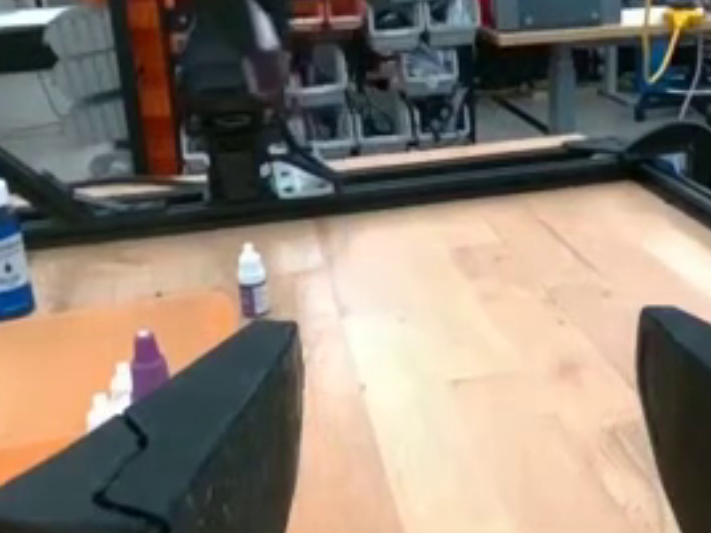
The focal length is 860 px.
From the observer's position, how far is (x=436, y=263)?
25.43 inches

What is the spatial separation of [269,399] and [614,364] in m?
0.432

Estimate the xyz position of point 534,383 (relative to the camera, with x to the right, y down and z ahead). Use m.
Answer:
(0.099, 0.063, 0.475)

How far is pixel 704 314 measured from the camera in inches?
20.87

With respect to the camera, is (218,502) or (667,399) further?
(667,399)

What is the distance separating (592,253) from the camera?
2.089ft

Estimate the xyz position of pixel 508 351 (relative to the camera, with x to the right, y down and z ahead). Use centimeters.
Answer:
(9.0, 4.9, 50.9)

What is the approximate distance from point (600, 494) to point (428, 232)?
0.355 m

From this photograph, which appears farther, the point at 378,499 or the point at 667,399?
the point at 378,499

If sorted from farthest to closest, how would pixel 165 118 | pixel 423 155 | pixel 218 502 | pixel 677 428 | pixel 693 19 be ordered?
pixel 165 118, pixel 693 19, pixel 423 155, pixel 677 428, pixel 218 502

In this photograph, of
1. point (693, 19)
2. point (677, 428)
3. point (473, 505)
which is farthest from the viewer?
point (693, 19)

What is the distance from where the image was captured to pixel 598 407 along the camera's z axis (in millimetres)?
446

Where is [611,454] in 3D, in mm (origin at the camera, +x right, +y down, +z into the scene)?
(121, 88, 407)

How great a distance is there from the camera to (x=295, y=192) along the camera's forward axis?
0.783 meters

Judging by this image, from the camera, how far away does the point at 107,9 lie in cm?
253.1

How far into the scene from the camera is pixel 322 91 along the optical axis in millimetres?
2310

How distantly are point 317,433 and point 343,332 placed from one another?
117 millimetres

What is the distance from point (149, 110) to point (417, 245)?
6.836 feet

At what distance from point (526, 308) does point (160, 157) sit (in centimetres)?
224.8

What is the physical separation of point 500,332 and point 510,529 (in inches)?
7.10

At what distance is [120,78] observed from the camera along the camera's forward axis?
8.476 ft

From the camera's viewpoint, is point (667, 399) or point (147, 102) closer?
point (667, 399)

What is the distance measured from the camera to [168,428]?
0.239ft
